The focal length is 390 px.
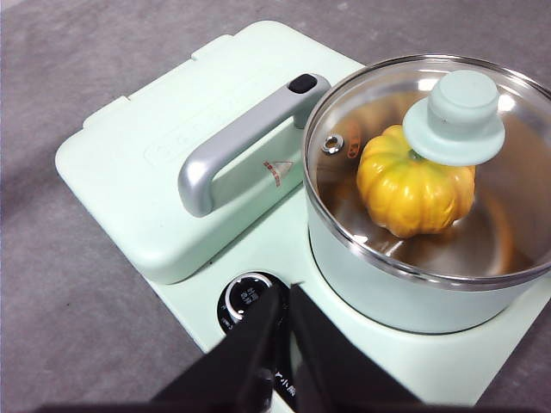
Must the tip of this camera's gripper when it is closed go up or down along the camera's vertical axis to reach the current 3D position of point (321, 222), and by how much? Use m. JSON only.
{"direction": "up", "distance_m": 0.020}

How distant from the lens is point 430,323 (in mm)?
231

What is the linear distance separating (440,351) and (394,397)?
200 millimetres

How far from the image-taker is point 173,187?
28.8 cm

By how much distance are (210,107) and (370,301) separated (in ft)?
0.68

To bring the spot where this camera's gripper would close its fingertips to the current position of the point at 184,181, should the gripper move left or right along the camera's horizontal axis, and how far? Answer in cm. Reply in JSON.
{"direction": "left", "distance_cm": 6.5}

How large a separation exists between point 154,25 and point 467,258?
53.3cm

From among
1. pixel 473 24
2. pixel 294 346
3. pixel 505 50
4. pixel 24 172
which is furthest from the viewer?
pixel 473 24

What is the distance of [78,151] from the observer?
1.042ft

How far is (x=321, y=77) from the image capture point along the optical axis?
28.9 cm

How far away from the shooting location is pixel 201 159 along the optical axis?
0.25 m

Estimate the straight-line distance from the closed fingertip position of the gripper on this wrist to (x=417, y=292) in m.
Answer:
0.10

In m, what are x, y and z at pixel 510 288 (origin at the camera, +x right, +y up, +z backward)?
(0.107, -0.039, -0.182)

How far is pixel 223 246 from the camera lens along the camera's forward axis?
289 millimetres

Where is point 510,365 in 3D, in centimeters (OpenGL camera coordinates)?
(16.7, -11.7, -28.4)

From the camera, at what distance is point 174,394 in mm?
69

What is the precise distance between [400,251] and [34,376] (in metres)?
0.30

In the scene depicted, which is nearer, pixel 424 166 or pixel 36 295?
pixel 424 166

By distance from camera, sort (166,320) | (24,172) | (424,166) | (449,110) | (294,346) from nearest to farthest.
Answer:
(294,346)
(449,110)
(424,166)
(166,320)
(24,172)

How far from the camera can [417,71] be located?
255 mm

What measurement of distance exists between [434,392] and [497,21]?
0.49 meters

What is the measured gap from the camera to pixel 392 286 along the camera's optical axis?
20.0 cm

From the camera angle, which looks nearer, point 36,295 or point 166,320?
point 166,320

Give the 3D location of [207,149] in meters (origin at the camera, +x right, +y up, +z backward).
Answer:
(-0.050, 0.037, -0.257)

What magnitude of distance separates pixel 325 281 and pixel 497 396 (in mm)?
146

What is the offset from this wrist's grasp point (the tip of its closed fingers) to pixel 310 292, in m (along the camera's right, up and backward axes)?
(0.019, -0.032, -0.148)

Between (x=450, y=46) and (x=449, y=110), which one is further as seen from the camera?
(x=450, y=46)
